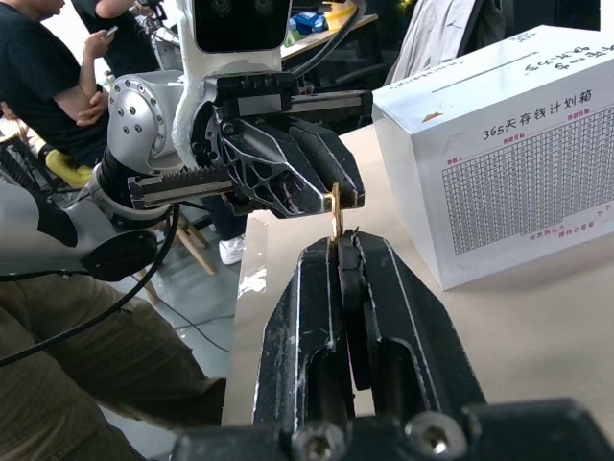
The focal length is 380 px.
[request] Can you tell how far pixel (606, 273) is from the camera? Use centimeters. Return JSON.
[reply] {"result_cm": 29.8}
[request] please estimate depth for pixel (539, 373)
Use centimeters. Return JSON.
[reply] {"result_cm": 24.4}
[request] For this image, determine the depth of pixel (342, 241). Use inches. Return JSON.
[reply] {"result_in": 3.4}
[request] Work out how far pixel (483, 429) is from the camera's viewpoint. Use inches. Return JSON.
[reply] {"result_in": 1.8}
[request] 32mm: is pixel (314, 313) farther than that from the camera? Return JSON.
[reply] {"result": true}
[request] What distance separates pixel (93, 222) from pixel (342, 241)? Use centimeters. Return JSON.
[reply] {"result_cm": 30.5}
